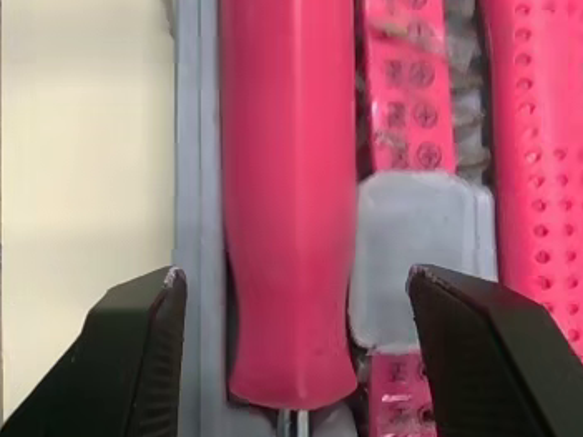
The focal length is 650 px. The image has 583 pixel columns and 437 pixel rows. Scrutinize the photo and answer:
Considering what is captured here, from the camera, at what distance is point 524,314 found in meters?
0.08

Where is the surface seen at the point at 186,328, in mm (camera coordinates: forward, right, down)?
(110, -18, 19)

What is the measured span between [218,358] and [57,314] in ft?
0.13

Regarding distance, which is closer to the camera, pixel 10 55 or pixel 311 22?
pixel 311 22

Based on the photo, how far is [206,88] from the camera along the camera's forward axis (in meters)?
0.11

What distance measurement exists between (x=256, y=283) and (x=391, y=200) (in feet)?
0.10

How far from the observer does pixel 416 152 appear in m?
0.12

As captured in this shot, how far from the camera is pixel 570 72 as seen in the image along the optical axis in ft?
0.41

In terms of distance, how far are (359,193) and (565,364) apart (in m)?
0.05

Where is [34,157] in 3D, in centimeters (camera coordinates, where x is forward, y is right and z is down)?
(13.0, -5.3, -1.3)

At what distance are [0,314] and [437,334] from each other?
0.277 feet

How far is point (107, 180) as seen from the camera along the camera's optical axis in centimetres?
13.2

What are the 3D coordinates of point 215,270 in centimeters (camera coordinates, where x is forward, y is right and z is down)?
(11.1, -1.3, 0.9)

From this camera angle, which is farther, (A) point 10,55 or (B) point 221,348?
(A) point 10,55

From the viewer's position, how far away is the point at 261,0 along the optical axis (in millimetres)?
108

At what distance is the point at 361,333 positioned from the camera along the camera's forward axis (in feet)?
0.38

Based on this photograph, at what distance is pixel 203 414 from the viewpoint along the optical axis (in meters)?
0.11

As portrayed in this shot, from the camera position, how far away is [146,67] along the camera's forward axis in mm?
135

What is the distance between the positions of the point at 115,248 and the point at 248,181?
3.8 cm

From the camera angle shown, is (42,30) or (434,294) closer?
(434,294)

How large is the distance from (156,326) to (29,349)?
49mm
